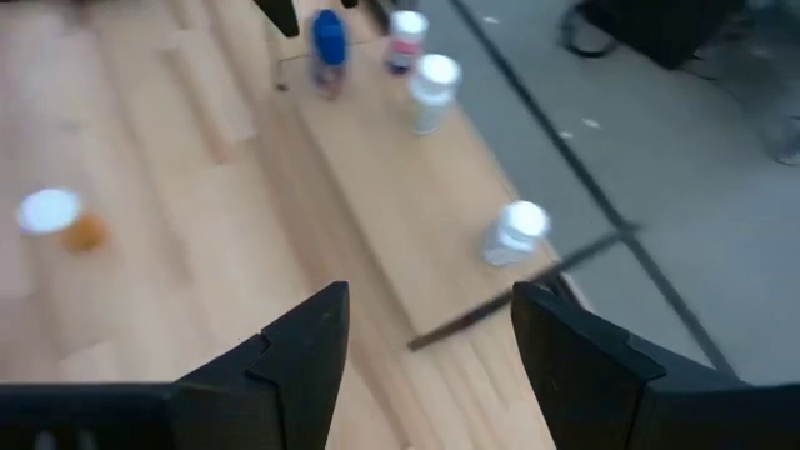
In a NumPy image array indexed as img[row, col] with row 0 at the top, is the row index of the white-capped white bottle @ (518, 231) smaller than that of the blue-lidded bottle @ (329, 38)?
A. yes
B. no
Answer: B. no
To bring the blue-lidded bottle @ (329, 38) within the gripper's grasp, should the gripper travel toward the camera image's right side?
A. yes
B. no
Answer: B. no
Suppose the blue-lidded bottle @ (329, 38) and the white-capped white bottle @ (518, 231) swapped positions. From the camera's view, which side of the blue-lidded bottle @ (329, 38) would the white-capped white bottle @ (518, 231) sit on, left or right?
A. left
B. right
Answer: A. left
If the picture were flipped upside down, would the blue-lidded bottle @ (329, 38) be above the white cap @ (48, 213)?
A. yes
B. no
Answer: B. no
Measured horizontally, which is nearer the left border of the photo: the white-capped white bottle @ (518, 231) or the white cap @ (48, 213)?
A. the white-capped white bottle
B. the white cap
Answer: B. the white cap
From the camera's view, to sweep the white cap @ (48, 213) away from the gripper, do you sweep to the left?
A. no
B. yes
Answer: B. yes
